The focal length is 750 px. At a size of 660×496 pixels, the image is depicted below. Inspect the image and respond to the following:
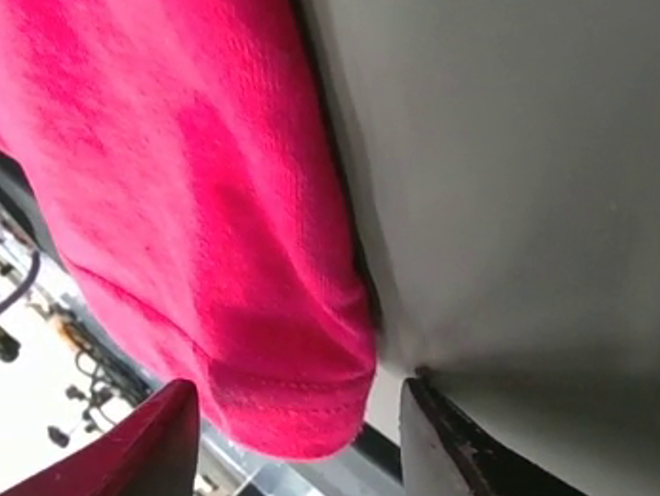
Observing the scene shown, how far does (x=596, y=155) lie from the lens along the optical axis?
0.065 meters

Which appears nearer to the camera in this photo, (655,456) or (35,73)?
(655,456)

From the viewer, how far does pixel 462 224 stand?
0.089 m

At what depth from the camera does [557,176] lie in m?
0.070

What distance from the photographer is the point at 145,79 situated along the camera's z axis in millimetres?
105

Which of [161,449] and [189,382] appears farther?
[189,382]

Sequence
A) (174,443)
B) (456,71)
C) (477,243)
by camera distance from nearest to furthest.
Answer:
(456,71), (477,243), (174,443)

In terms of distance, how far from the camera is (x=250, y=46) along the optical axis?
0.084 meters

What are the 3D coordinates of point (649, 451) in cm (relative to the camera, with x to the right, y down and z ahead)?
(4.2, 2.7, 9.6)

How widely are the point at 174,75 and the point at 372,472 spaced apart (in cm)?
18.9

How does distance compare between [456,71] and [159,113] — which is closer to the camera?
[456,71]

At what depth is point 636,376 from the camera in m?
0.086

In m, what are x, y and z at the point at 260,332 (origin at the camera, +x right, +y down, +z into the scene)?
(-0.012, 0.015, 0.132)

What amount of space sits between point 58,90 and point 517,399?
0.088 meters

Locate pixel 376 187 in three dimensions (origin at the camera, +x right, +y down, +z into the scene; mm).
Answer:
(6, -8, 97)

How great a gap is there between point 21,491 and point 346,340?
59 mm

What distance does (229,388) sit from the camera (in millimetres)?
140

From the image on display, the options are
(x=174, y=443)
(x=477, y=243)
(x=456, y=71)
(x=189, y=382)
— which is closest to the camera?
(x=456, y=71)

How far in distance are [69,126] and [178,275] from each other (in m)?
0.032

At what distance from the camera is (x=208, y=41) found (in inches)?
3.36

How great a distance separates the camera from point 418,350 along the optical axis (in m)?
0.133

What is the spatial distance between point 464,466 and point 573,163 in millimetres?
46

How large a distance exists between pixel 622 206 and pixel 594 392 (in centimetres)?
3.8
